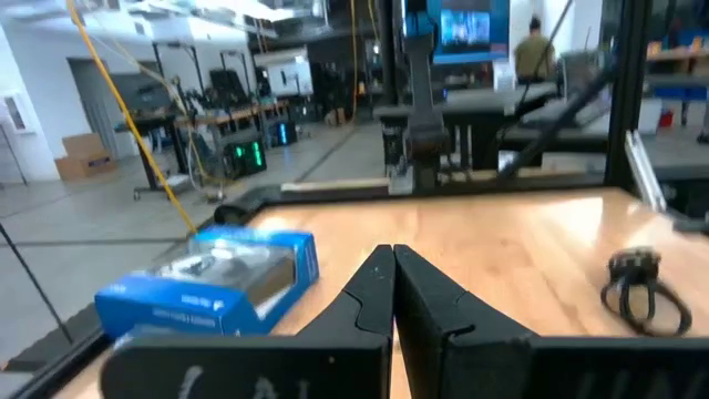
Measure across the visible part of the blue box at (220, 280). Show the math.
Real span ≈ 23.4 cm
Edges: (110, 284), (316, 278)
Span in pixels = √((316 − 110)² + (284 − 278)²) = 206 px
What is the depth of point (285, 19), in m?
6.000
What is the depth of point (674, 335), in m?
0.314
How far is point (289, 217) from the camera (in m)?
0.737
